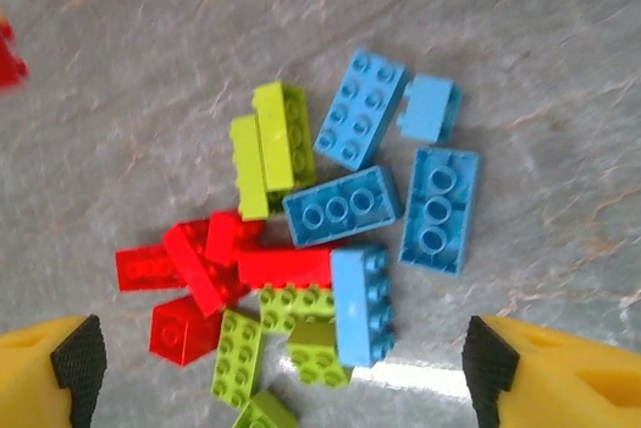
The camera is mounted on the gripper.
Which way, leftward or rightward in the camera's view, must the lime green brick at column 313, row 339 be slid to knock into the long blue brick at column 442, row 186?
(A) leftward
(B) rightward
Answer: B
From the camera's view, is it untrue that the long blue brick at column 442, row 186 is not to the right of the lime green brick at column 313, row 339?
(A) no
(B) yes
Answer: B
